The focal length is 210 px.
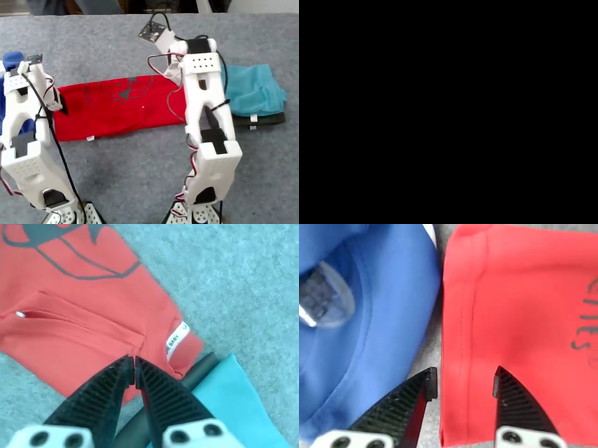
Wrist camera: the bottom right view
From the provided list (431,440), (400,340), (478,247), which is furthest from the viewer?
(431,440)

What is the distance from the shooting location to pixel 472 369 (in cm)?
14.4

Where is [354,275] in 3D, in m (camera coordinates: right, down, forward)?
(-0.053, -0.034, 0.126)

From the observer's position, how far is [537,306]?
0.129 metres

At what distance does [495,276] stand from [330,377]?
128mm

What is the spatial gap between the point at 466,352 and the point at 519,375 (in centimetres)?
4.2

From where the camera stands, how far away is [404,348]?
0.141 meters

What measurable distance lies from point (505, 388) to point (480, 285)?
2.38 inches

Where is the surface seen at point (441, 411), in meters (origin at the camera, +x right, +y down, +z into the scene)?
(-0.001, 0.052, 0.144)

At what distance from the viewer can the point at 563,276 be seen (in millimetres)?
122

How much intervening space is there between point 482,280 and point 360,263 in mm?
71

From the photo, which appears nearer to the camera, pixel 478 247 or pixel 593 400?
pixel 478 247

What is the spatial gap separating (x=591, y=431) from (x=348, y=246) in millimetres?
205

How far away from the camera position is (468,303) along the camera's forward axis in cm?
12.9

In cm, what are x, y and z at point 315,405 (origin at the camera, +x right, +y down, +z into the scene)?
(-9.0, 5.0, 14.9)

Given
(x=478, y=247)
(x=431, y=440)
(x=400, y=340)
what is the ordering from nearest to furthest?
(x=478, y=247)
(x=400, y=340)
(x=431, y=440)

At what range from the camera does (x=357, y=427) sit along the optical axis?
0.080 meters

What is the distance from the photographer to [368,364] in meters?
0.145

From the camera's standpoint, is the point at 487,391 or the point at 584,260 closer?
the point at 584,260

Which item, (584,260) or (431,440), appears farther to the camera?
(431,440)

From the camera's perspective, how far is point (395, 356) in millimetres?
143

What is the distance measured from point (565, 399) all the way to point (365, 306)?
0.148 metres

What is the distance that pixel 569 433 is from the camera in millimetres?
156
